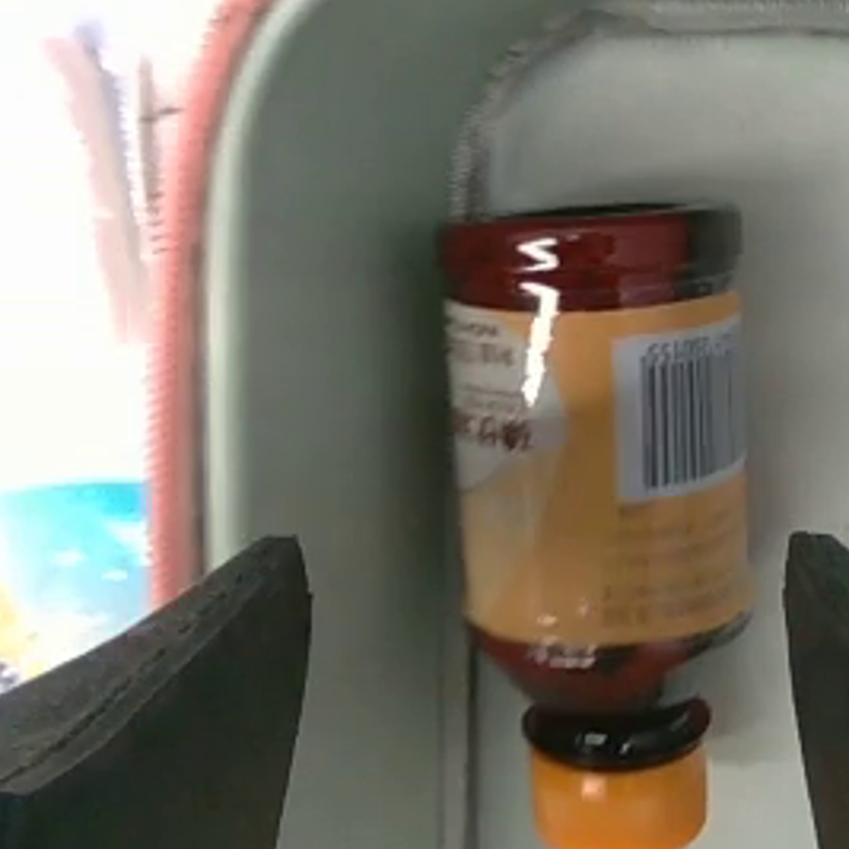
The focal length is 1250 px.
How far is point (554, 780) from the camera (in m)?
0.190
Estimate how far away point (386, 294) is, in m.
0.195
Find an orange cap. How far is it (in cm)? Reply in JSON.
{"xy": [596, 815], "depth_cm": 18.8}
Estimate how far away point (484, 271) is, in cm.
17.6
